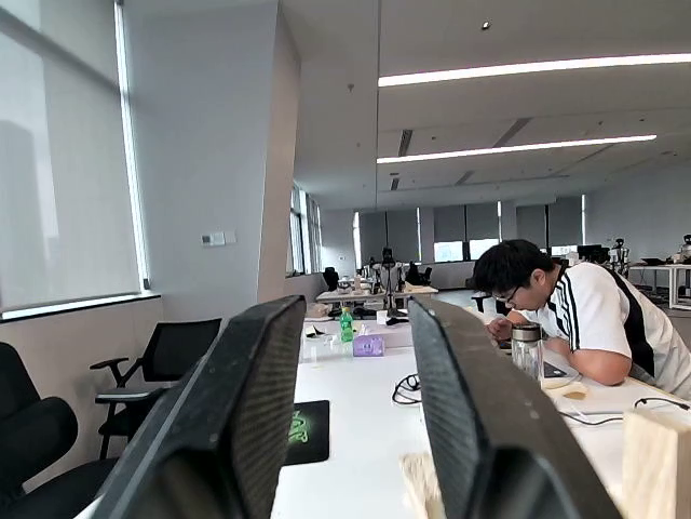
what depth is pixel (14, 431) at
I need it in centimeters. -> Its depth is about 102.1 centimeters.
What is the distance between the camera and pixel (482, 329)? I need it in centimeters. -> 7.0 centimeters.
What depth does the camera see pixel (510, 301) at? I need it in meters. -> It's 1.140 meters away.
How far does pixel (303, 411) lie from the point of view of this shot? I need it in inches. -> Pixel (303, 411) sits about 31.8 inches away.
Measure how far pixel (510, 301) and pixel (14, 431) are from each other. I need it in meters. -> 1.684 meters or so.
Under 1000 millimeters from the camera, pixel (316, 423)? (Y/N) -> Y
